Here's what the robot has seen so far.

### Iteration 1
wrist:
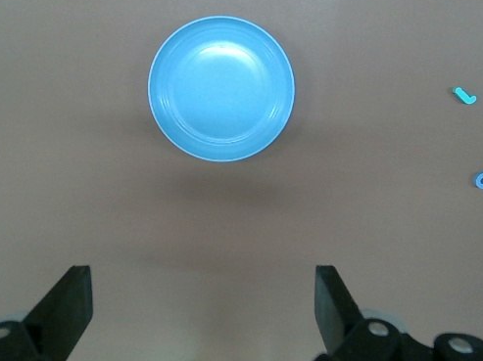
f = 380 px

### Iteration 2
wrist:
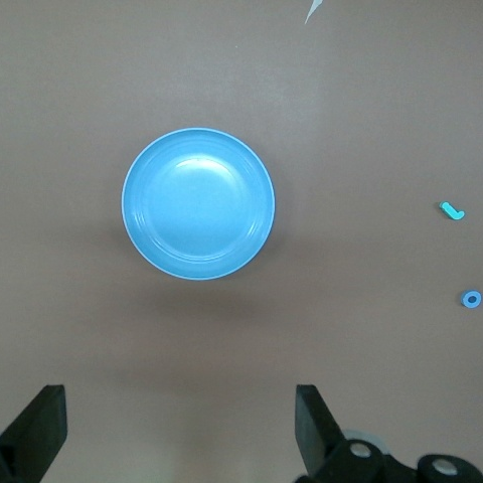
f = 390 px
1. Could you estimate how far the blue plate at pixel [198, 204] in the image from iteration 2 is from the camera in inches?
20.5 inches
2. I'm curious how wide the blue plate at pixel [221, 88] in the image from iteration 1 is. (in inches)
7.7 inches
